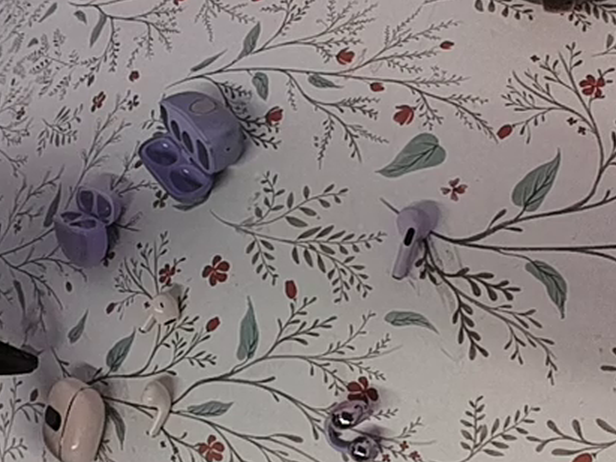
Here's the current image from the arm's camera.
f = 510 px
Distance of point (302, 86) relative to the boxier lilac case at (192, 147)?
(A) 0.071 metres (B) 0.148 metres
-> (A) 0.071 metres
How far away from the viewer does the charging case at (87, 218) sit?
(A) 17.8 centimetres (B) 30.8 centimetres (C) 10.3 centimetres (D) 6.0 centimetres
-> (B) 30.8 centimetres
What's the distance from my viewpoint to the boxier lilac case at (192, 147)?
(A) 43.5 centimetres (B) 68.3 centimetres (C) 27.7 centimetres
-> (C) 27.7 centimetres
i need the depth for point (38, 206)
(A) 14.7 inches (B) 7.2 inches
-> (A) 14.7 inches
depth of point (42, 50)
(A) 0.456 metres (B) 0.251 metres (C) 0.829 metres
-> (A) 0.456 metres
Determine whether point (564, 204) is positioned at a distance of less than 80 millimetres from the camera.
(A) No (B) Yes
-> (A) No
